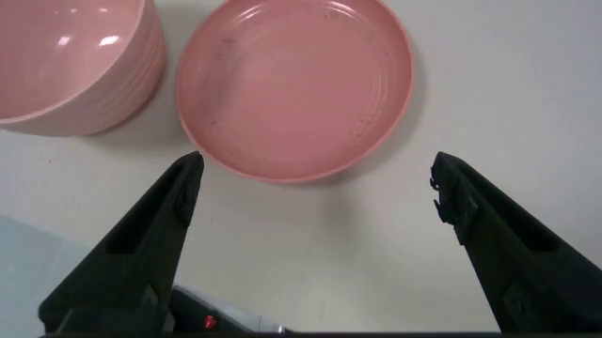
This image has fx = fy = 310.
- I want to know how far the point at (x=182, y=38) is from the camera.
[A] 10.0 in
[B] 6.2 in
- A
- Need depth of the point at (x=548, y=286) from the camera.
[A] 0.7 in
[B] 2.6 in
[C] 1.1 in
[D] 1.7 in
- B
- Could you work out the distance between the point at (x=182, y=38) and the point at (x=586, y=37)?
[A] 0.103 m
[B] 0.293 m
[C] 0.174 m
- B
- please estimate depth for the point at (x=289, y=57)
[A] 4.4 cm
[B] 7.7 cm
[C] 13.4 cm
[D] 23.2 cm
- D
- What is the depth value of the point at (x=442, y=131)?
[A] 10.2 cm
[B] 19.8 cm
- B
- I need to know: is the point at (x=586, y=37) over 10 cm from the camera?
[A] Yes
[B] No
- A
